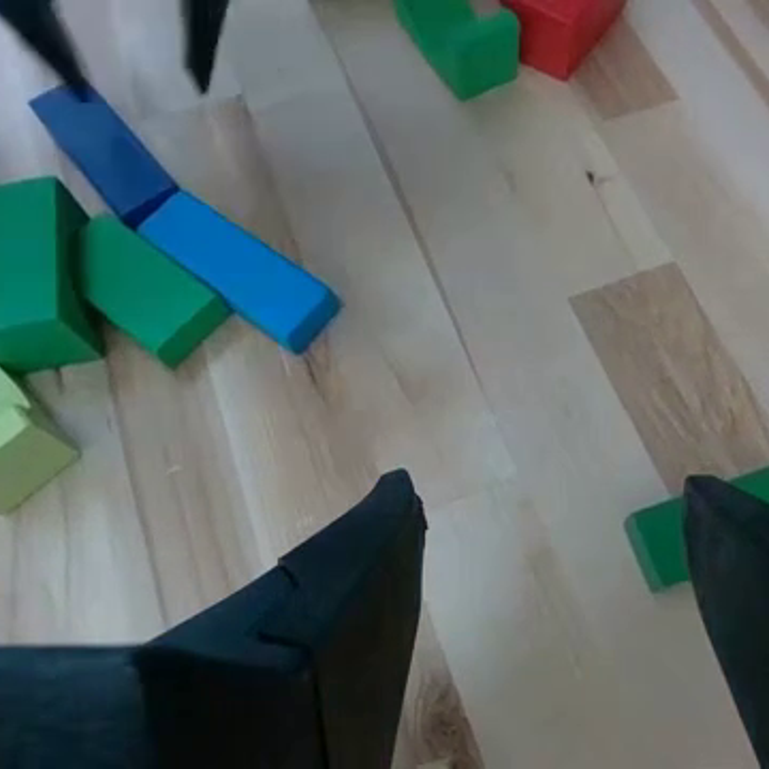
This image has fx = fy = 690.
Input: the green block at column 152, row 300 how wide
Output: approximately 3.0 centimeters
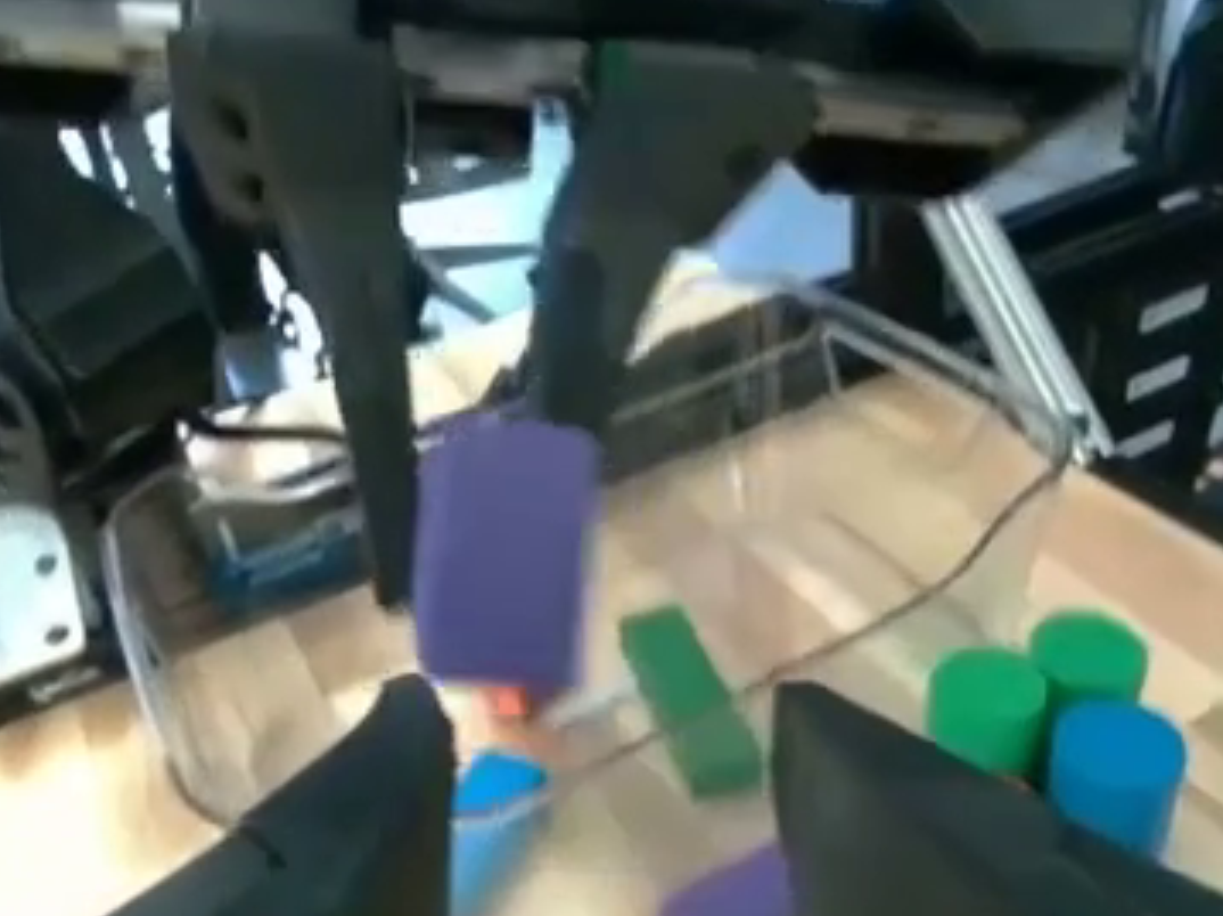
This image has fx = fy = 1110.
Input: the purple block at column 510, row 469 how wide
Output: approximately 2.1 centimeters
